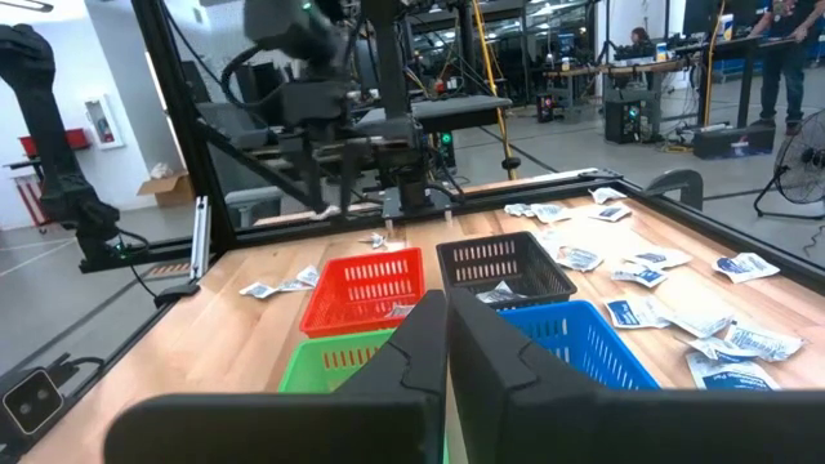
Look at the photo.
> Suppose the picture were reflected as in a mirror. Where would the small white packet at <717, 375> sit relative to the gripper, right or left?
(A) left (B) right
(A) left
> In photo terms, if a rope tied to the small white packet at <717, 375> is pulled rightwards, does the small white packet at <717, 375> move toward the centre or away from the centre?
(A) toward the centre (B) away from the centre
(B) away from the centre
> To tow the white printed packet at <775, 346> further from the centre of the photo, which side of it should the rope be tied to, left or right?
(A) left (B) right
(B) right
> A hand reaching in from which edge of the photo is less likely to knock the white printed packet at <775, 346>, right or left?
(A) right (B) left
(B) left
